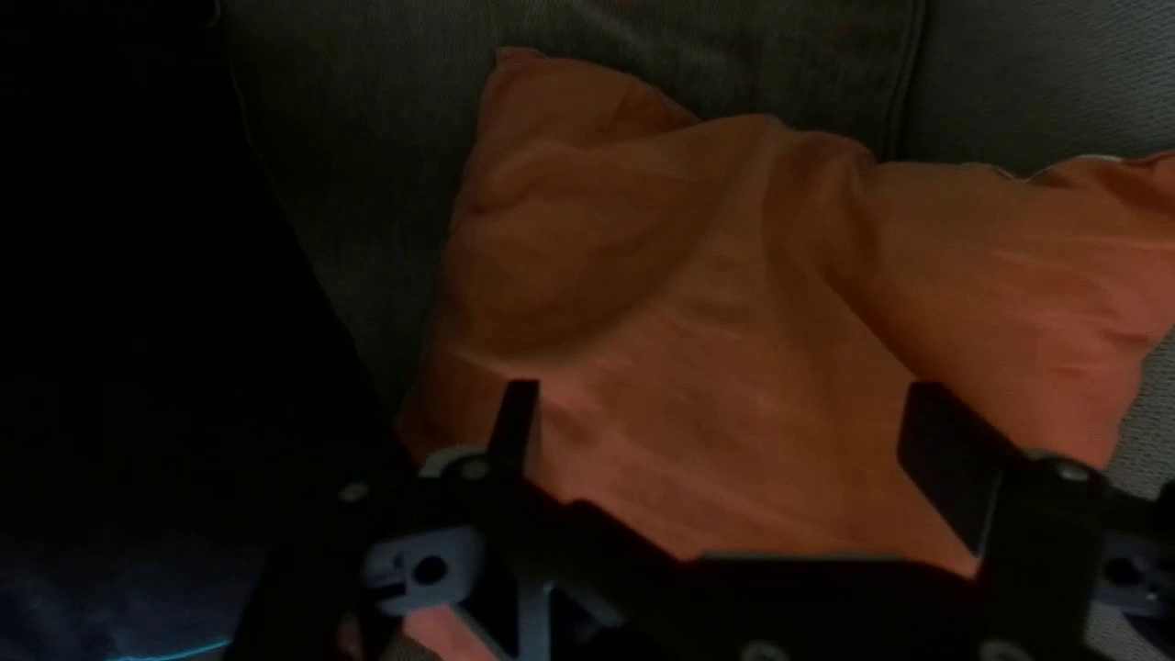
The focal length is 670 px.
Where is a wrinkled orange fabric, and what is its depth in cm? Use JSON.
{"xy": [720, 274], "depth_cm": 28.7}
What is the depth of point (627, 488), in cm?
27.0
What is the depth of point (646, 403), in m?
0.275
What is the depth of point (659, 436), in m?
0.270
